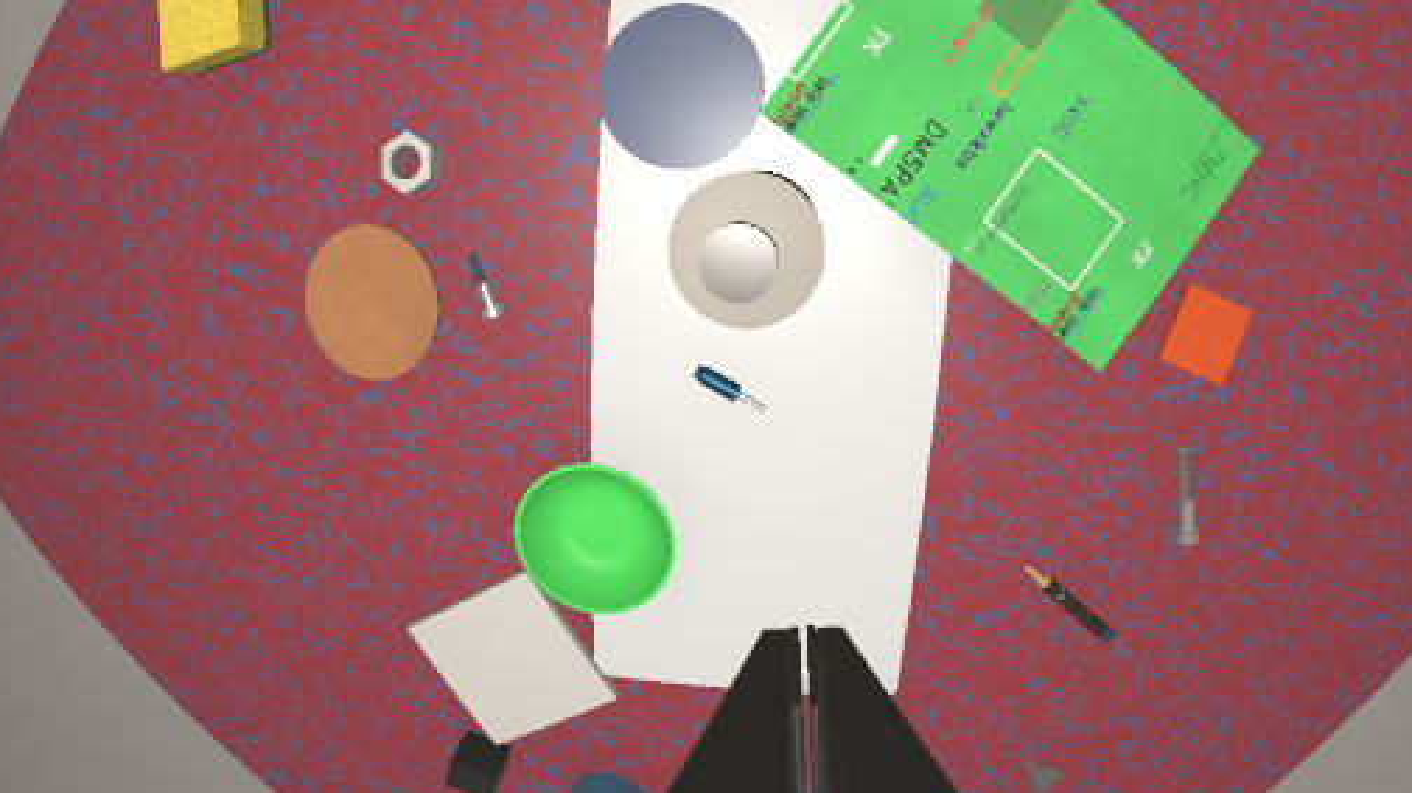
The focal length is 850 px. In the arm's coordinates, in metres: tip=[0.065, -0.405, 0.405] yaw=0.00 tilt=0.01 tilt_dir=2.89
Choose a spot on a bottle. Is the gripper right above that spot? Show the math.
Bottle: at (746, 247)
Spot straight below the gripper: (800, 281)
Error right in the image ≈ -0.019 m
Error up in the image ≈ 0.036 m
Image right, in the arm's axes = (cos(yaw), sin(yaw)) = (cos(0.00), sin(0.00)) = (1.000, 0.000)
Image up, in the arm's axes = (-sin(yaw), cos(yaw)) = (0.000, 1.000)
Move = error right × image right + error up × image up = -0.019 × (1.000, 0.000) + 0.036 × (0.000, 1.000) = (-0.019, 0.036) m
Target = tip + move = (0.065, -0.405) + (-0.019, 0.036) = (0.046, -0.369) m
Length of the move = √((-0.019)² + 0.036²) = 0.041 m
Lined up (within 0.02 m)? 0.041 ≥ 0.02, so no
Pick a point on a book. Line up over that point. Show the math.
Book: at (1015, 124)
Spot straight below the gripper: (800, 281)
Error right in the image ≈ 0.120 m
Error up in the image ≈ 0.087 m
Image right, in the arm's axes = (cos(yaw), sin(yaw)) = (cos(0.00), sin(0.00)) = (1.000, 0.000)
Image up, in the arm's axes = (-sin(yaw), cos(yaw)) = (0.000, 1.000)
Move = error right × image right + error up × image up = 0.120 × (1.000, 0.000) + 0.087 × (0.000, 1.000) = (0.120, 0.087) m
Target = tip + move = (0.065, -0.405) + (0.120, 0.087) = (0.185, -0.318) m
Length of the move = √(0.120² + 0.087²) = 0.148 m
Lined up before moving (within 0.02 m)? 0.148 ≥ 0.02, so no
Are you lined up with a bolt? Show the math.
Bolt: at (486, 290)
Spot straight below the gripper: (800, 281)
Error right in the image ≈ -0.183 m
Error up in the image ≈ 0.004 m
Image right, in the arm's axes = (cos(yaw), sin(yaw)) = (cos(0.00), sin(0.00)) = (1.000, 0.000)
Image up, in the arm's axes = (-sin(yaw), cos(yaw)) = (0.000, 1.000)
Move = error right × image right + error up × image up = -0.183 × (1.000, 0.000) + 0.004 × (0.000, 1.000) = (-0.183, 0.004) m
Target = tip + move = (0.065, -0.405) + (-0.183, 0.004) = (-0.118, -0.401) m
Length of the move = √((-0.183)² + 0.004²) = 0.183 m
Lined up (within 0.02 m)? 0.183 ≥ 0.02, so no
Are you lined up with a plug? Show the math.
Plug: at (724, 385)
Spot straight below the gripper: (800, 281)
Error right in the image ≈ -0.045 m
Error up in the image ≈ -0.056 m
Image right, in the arm's axes = (cos(yaw), sin(yaw)) = (cos(0.00), sin(0.00)) = (1.000, 0.000)
Image up, in the arm's axes = (-sin(yaw), cos(yaw)) = (0.000, 1.000)
Move = error right × image right + error up × image up = -0.045 × (1.000, 0.000) + (-0.056) × (0.000, 1.000) = (-0.045, -0.056) m
Target = tip + move = (0.065, -0.405) + (-0.045, -0.056) = (0.020, -0.461) m
Length of the move = √((-0.045)² + (-0.056)²) = 0.072 m
Lined up (within 0.02 m)? 0.072 ≥ 0.02, so no
